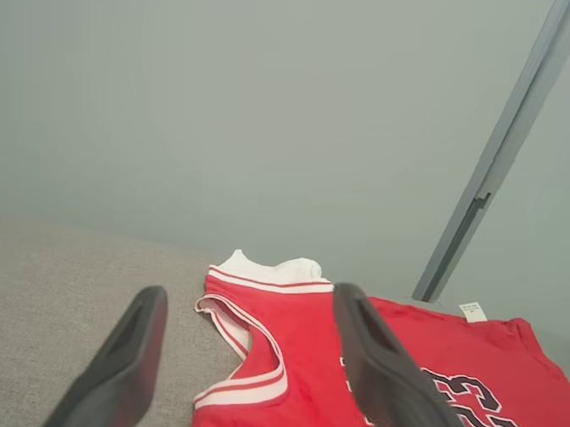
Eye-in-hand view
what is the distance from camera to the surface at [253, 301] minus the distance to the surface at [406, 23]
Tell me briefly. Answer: Close to -34.6 centimetres.
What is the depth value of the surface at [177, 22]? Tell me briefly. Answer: Around 69.7 centimetres.
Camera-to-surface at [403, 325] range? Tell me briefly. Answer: It's about 47.0 centimetres away.
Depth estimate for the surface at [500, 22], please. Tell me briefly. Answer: It's 76.5 centimetres away.
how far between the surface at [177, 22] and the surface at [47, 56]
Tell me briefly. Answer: About 21.9 centimetres.
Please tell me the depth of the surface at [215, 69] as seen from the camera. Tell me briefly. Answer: 72.9 centimetres.
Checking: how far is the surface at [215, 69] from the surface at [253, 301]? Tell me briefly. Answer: About 47.1 centimetres.
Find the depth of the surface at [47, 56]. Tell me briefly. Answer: Estimated at 68.7 centimetres.
